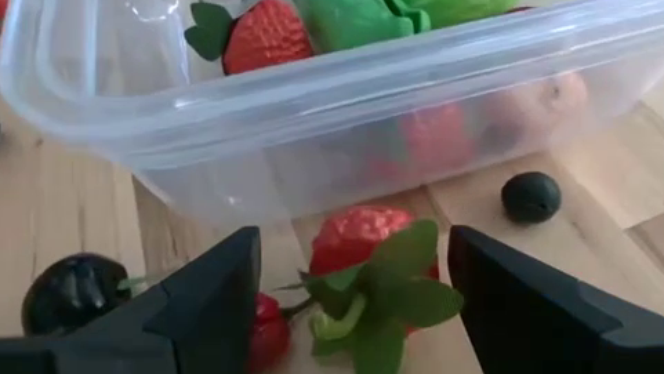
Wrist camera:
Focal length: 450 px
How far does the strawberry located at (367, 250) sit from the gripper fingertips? 0.4 cm from the fingertips.
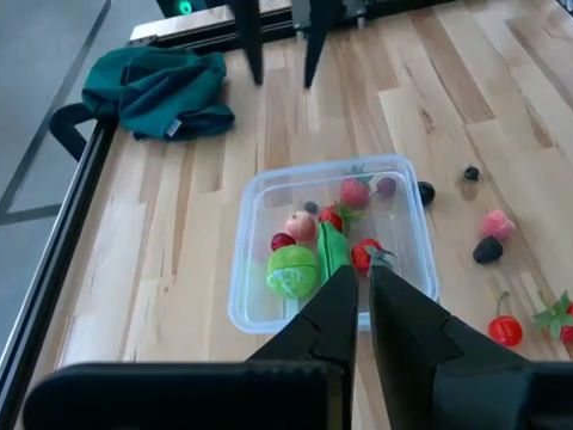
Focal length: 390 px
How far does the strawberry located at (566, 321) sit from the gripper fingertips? 28.1 cm from the fingertips.
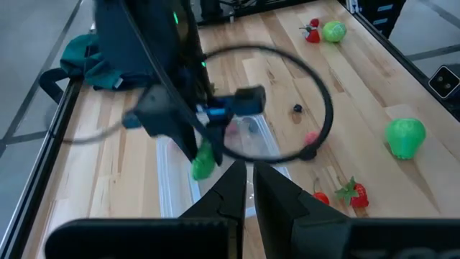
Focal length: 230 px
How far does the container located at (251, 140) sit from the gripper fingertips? 31.7 cm from the fingertips.
